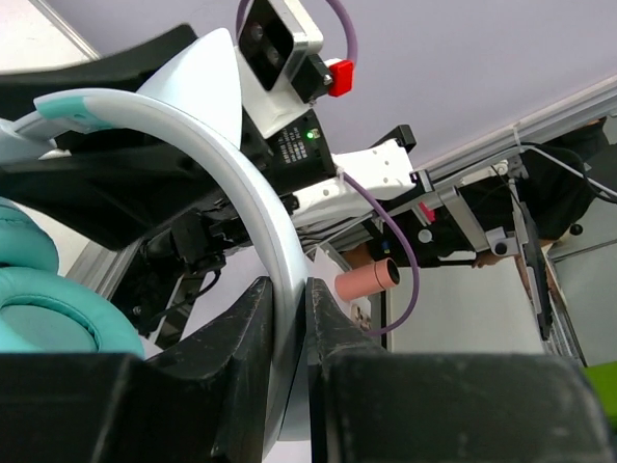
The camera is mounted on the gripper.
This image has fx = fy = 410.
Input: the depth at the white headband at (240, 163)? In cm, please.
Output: It's 14.1 centimeters away.
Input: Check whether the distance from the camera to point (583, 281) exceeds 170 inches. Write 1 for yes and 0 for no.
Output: 0
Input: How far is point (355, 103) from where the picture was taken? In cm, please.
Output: Approximately 67.7 centimeters.
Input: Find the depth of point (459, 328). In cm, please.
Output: It's about 243.1 centimeters away.
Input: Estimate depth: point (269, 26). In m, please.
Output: Around 0.227 meters.
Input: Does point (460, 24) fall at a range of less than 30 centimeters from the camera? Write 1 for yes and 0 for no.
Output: 0
